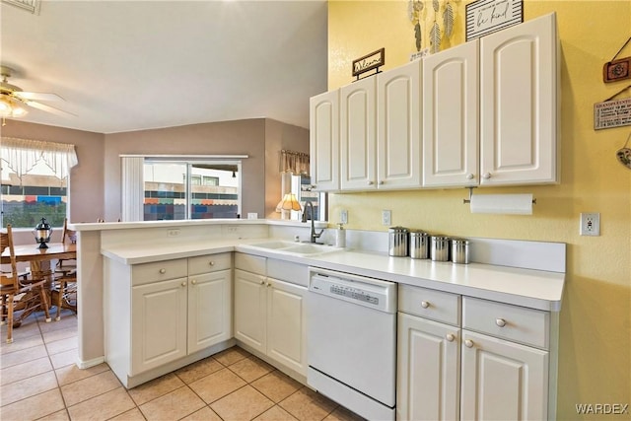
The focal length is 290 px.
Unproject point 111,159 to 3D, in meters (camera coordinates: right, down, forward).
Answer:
(-3.59, -0.90, 5.15)

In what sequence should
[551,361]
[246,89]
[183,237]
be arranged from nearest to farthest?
[551,361] < [183,237] < [246,89]

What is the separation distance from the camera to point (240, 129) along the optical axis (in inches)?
199

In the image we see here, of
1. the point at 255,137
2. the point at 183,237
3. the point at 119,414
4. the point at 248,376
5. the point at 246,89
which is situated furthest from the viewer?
the point at 255,137

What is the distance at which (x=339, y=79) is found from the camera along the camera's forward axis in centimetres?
250

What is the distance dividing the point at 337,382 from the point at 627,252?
1581mm

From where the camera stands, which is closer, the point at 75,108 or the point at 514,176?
the point at 514,176

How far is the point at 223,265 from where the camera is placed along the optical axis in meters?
2.40

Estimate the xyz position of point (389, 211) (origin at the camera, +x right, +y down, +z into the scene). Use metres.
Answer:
(0.56, 0.01, 2.19)

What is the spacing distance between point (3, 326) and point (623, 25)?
5.29 m

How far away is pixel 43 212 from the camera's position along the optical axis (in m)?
4.59

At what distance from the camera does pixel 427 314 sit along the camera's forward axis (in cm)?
138

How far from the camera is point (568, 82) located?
1467 mm

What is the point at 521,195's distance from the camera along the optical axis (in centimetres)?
150

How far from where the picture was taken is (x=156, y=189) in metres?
5.14

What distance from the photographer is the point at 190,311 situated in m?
2.20

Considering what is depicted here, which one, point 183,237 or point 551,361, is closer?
point 551,361

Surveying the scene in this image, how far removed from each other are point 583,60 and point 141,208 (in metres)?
5.73

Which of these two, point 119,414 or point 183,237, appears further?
point 183,237

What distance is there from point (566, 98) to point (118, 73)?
376 cm

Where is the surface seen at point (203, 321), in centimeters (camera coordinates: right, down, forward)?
(-88, 87, 228)

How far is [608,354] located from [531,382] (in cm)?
61

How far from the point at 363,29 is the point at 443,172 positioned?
147 cm
